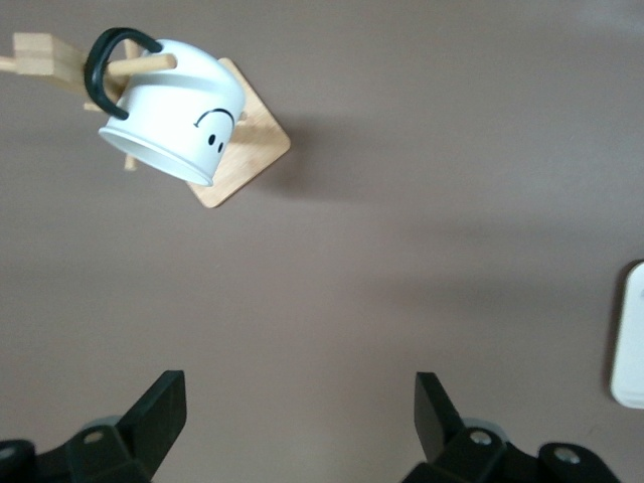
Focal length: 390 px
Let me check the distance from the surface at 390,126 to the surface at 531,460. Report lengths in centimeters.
51.2 cm.

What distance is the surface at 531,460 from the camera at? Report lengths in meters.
0.102 m.

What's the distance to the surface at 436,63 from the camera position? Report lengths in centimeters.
54.2 cm.

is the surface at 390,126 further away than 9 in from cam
Yep.

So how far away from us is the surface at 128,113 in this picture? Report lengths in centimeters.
28.1 cm.

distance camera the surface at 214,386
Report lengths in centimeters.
63.2 cm.

